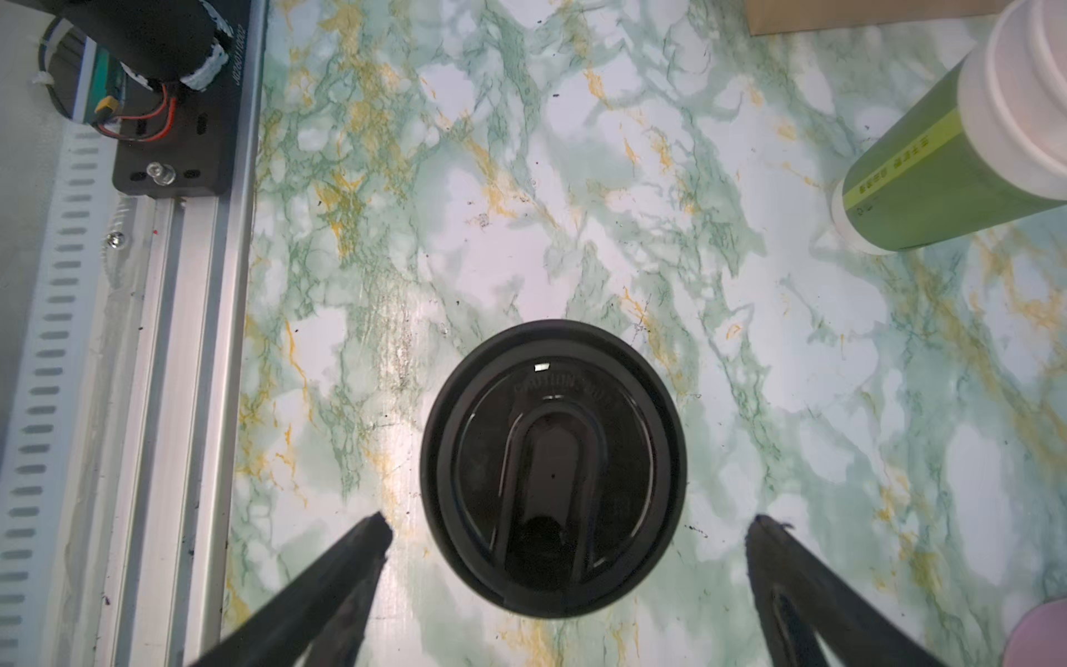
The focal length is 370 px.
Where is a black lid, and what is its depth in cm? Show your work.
Location: (553, 446)
Opposite edges: (421, 468), (684, 468)
Size in pixels = 684 - 421 = 263 px
Actual size: about 8.5 cm
Depth = focal length * actual size / size in pixels = 370 * 8.5 / 263 = 12.0 cm
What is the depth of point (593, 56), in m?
0.276
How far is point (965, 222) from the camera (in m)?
0.191
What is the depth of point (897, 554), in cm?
22.3
